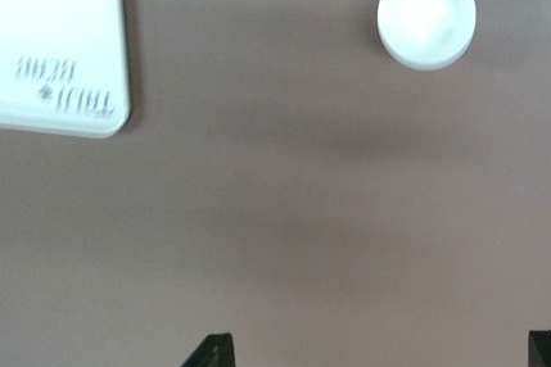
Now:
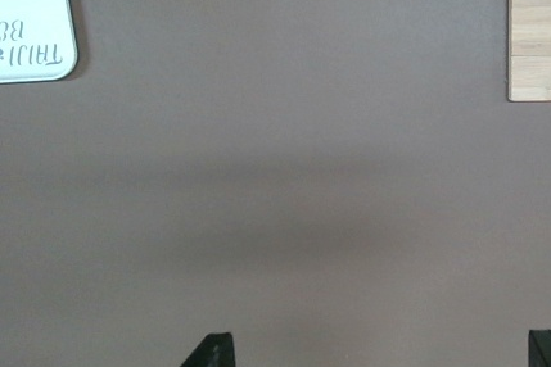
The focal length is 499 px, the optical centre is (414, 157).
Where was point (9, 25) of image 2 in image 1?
[61, 63]
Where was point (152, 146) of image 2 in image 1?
[202, 219]
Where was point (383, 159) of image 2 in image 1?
[461, 281]
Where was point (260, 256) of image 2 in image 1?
[304, 351]
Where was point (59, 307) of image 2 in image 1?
[92, 356]
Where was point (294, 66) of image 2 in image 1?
[375, 160]
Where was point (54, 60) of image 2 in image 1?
[105, 109]
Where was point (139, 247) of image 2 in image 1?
[178, 316]
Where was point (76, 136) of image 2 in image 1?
[122, 194]
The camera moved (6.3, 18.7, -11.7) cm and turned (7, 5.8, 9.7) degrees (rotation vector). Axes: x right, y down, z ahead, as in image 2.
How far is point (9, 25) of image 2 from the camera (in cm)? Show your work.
Match in image 1: (61, 63)
Lens distortion: small
With the camera's turn undone = (61, 63) rotated by (-7, -5.8, -9.7) degrees = (-24, 189)
Disparity in y = 189 − 25 = 164 px
Pixels from centre = 189 − 157 = 32 px
Depth = (focal length × move down − pixels from centre × move ahead) / disparity = (499 × 18.7 − 32 × (-11.7)) / 164 = (9331.3 − (-374.4)) / 164 = 9705.7 / 164 = 59.2 cm
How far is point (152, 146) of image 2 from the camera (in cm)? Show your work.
Match in image 1: (202, 219)
Lens distortion: small
With the camera's turn undone = (202, 219) rotated by (-7, -5.8, -9.7) degrees = (153, 329)
Disparity in y = 329 − 146 = 183 px
Pixels from centre = 329 − 157 = 172 px
Depth = (focal length × move down − pixels from centre × move ahead) / disparity = (499 × 18.7 − 172 × (-11.7)) / 183 = (9331.3 − (-2012.4)) / 183 = 11343.7 / 183 = 62.0 cm
